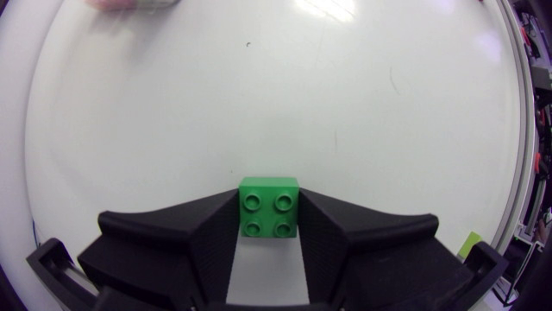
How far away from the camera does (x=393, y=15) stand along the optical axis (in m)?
0.11

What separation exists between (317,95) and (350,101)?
2.2cm

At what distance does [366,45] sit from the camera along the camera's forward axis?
114 millimetres

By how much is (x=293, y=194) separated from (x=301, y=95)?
0.198ft

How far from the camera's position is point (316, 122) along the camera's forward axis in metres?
0.12

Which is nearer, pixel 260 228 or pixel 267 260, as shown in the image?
pixel 260 228

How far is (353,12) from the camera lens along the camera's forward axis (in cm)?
11.4

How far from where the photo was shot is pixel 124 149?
0.421ft

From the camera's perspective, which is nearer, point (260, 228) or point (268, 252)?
point (260, 228)

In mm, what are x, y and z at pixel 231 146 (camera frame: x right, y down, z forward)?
(-23, 3, 123)

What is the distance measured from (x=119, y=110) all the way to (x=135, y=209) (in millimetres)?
84

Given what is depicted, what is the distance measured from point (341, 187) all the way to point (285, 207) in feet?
0.14

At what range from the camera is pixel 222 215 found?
0.07 meters

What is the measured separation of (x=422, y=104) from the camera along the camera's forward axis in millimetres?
113

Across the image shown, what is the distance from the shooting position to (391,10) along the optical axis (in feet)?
0.36

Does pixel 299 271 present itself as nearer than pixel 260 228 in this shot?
No

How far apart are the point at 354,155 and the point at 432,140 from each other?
0.07 metres

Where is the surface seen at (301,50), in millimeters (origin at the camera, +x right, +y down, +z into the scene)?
(22, -59, 118)

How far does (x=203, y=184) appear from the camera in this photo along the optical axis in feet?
0.41

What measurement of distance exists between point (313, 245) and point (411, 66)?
0.467 feet

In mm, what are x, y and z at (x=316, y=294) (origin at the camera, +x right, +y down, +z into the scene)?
(20, 63, 60)
